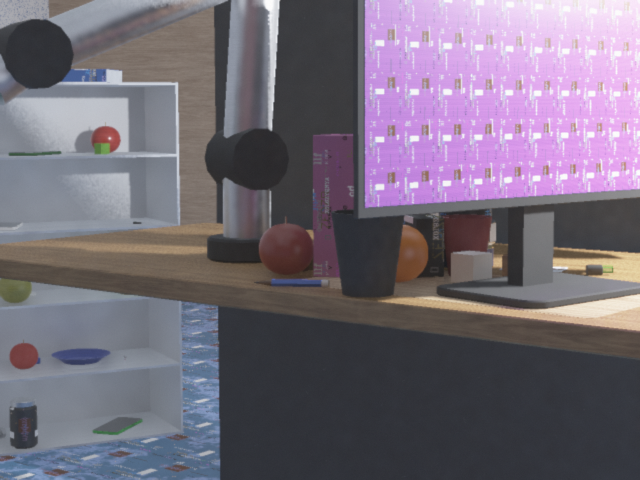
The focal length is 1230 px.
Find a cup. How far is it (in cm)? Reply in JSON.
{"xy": [367, 253], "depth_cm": 145.7}
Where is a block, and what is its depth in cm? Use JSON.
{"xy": [470, 266], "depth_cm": 157.9}
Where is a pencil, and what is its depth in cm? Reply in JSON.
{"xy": [295, 283], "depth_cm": 155.7}
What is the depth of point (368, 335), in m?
2.316
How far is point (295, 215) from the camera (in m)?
2.403
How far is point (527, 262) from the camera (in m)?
1.487
